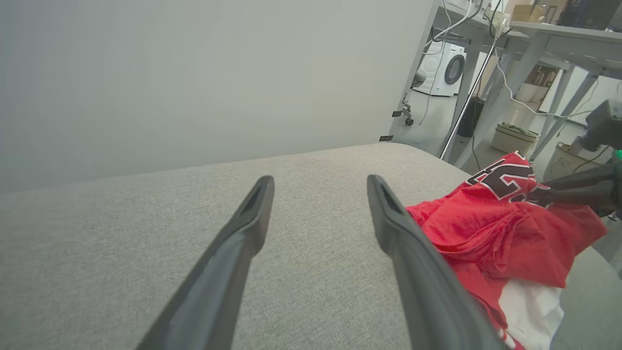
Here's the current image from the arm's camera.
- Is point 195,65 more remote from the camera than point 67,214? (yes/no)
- Yes.
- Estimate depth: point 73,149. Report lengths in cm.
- About 47.2cm.
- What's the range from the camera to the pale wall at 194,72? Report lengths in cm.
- About 50.0cm.
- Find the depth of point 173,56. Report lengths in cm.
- About 47.0cm.
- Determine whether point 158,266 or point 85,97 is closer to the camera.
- Point 158,266.
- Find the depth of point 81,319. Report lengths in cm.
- About 16.5cm.
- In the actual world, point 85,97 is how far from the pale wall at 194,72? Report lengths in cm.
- About 20.9cm.
